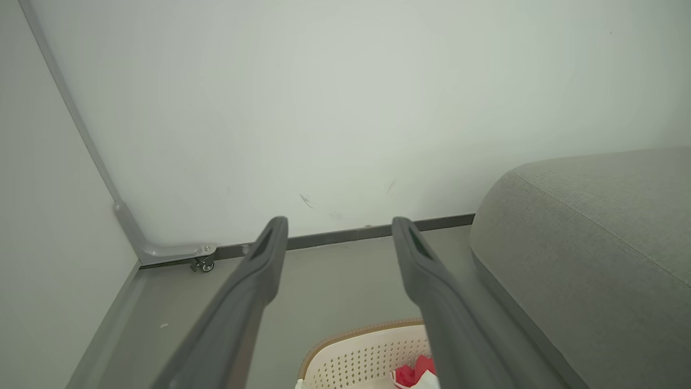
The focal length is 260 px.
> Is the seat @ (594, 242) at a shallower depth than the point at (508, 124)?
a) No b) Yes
b) Yes
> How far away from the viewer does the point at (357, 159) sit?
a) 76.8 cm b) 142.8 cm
a) 76.8 cm
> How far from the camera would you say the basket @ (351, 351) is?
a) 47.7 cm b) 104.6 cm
a) 47.7 cm
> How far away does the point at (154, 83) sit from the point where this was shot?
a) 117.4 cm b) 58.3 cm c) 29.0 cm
b) 58.3 cm
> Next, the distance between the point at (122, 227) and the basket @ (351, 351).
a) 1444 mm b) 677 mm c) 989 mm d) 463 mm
b) 677 mm
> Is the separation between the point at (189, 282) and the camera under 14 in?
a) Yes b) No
b) No
